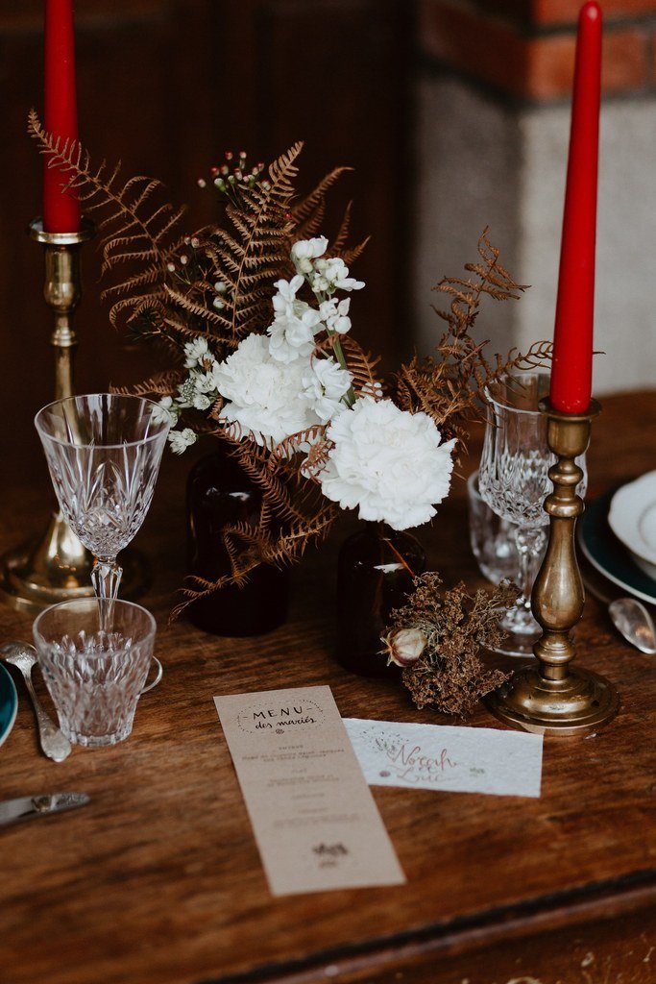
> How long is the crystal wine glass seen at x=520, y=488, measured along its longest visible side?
7.0 inches
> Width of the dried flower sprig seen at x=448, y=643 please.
3.1 inches
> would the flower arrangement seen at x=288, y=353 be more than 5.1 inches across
yes
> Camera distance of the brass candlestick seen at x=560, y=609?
43.1 inches
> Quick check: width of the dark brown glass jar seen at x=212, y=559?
2.5 inches
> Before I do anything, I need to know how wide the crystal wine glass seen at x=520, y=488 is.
2.6 inches
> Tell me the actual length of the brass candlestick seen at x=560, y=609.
7.6 inches
